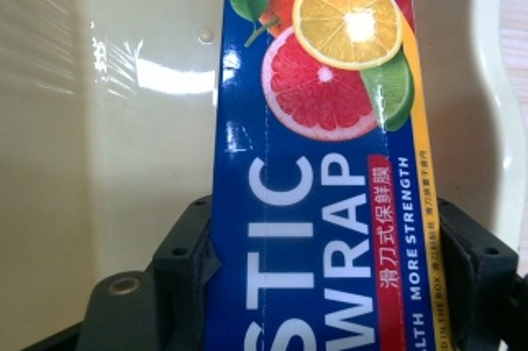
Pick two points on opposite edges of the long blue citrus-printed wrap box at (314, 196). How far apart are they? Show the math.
True span ≈ 5.2 cm
Edge pixels: (213, 196), (435, 196)
Apparent span = 435 - 213 = 222 px
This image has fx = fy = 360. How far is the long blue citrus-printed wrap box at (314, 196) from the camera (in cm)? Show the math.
Distance from the camera = focal length · true span / apparent span = 360 · 5.2 / 222 = 8.4 cm
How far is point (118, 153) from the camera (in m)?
0.21
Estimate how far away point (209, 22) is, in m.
0.21
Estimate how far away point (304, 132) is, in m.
0.09
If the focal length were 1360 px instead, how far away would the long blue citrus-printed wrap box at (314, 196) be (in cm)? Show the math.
Distance from the camera = focal length · true span / apparent span = 1360 · 5.2 / 222 = 31.9 cm
